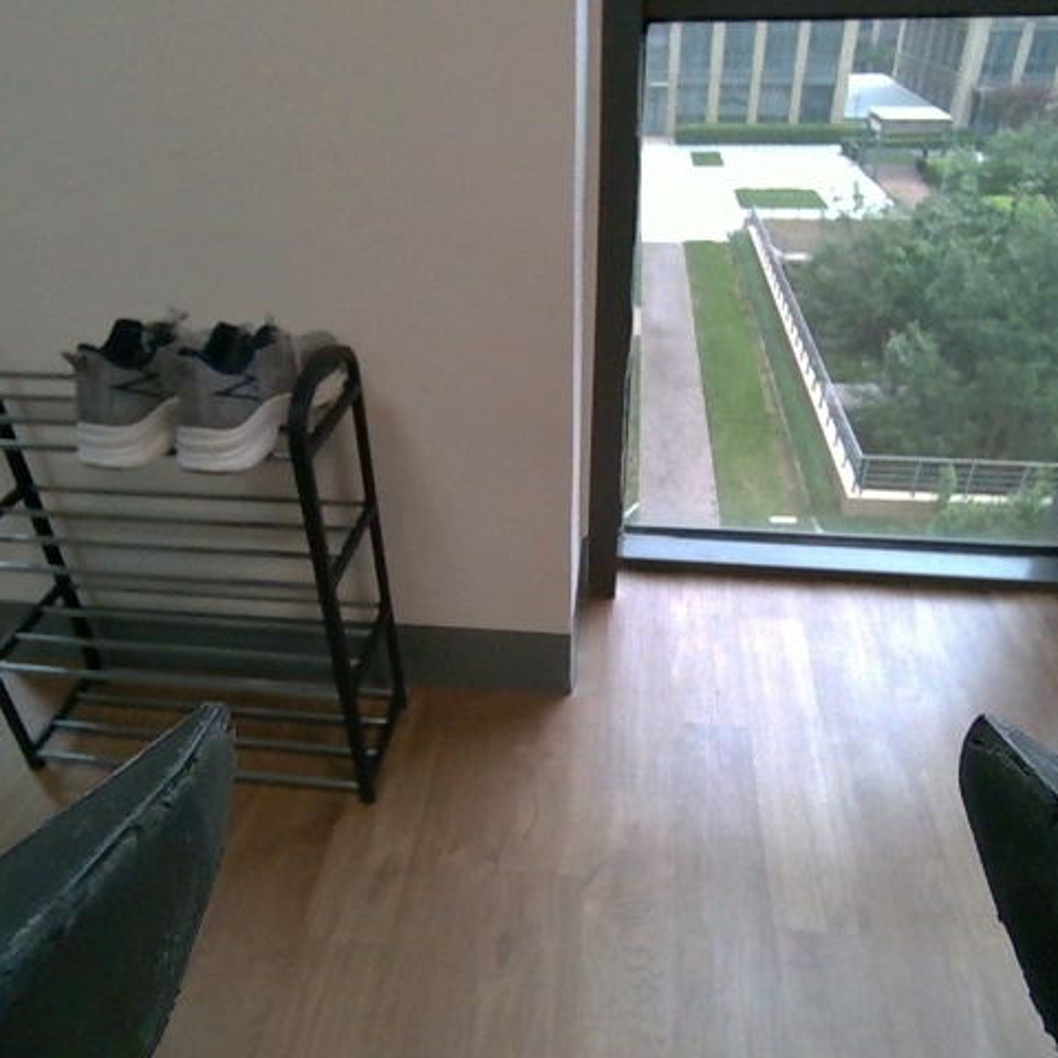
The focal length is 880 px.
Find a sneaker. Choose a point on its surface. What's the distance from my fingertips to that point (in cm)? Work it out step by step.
Where the fingertips would meet: pixel (596, 736), depth: about 10.0 cm
Sneaker: pixel (126, 380), depth: about 79.5 cm
Ahead = object depth - fingertip depth = 79.5 - 10.0 = 69.5 cm
Right of the fingertips: about -37.2 cm
Down from the fingertips: about -16.8 cm
Total distance = sqrt(ahead^2 + right^2 + down^2) = sqrt(69.5^2 + (-37.2)^2 + (-16.8)^2) = 80.6 cm
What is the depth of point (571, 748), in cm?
115.6
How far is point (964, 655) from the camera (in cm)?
129.5
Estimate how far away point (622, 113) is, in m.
1.012
